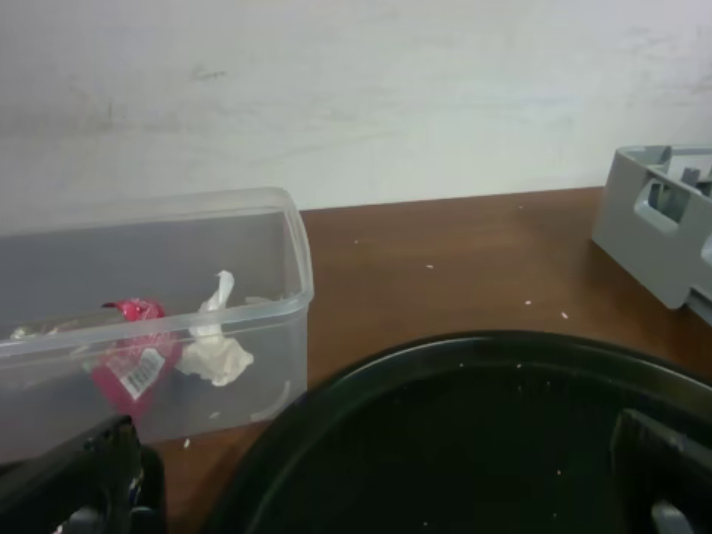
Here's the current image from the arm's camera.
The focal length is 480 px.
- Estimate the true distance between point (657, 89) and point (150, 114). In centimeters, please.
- 64.5 centimeters.
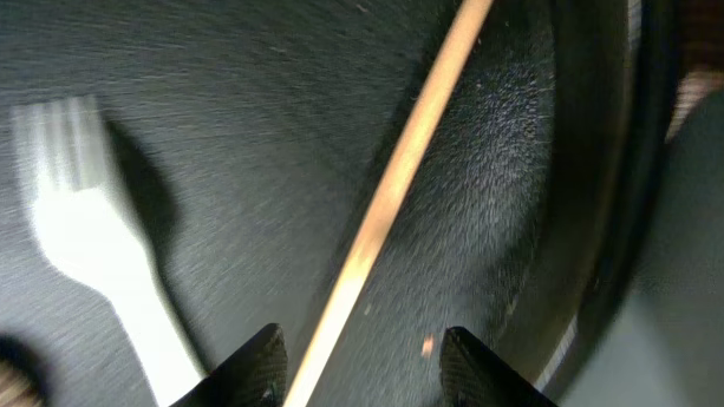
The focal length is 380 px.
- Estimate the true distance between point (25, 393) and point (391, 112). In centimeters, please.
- 17.5 centimeters.
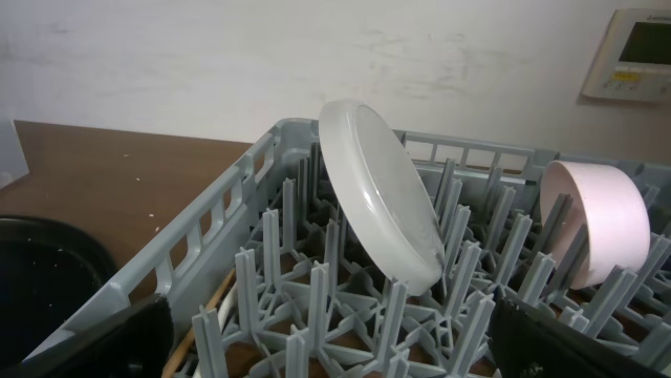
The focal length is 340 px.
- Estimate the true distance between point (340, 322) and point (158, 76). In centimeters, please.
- 54.5 centimeters.
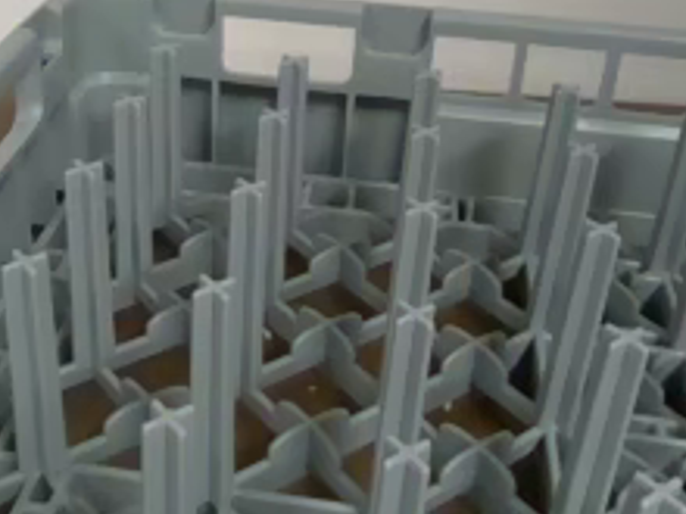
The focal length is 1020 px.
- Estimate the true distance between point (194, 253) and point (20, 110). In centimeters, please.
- 9.5 centimeters.
